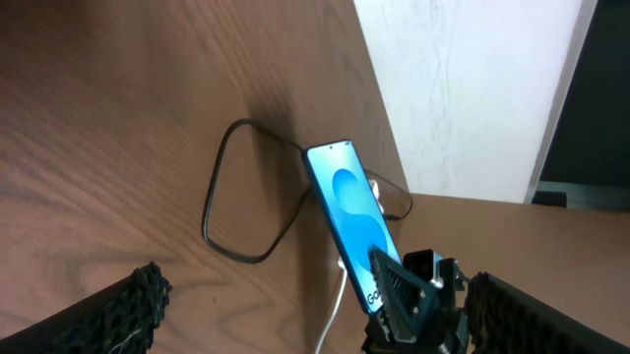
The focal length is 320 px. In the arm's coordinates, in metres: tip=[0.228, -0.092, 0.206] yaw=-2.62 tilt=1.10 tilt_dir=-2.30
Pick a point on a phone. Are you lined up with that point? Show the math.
Phone: at (336, 172)
Spot straight below the gripper: (3, 201)
Error right in the picture ≈ 0.195 m
Error up in the picture ≈ 0.004 m
Picture right, in the arm's axes = (cos(yaw), sin(yaw)) = (cos(-2.62), sin(-2.62)) = (-0.867, -0.498)
Picture up, in the arm's axes = (-sin(yaw), cos(yaw)) = (0.498, -0.867)
Move = error right × picture right + error up × picture up = 0.195 × (-0.867, -0.498) + 0.004 × (0.498, -0.867) = (-0.167, -0.101) m
Goal = tip + move = (0.228, -0.092) + (-0.167, -0.101) = (0.061, -0.193) m
Length of the move = √((-0.167)² + (-0.101)²) = 0.195 m
Lined up (within 0.02 m)? 0.195 ≥ 0.02, so no
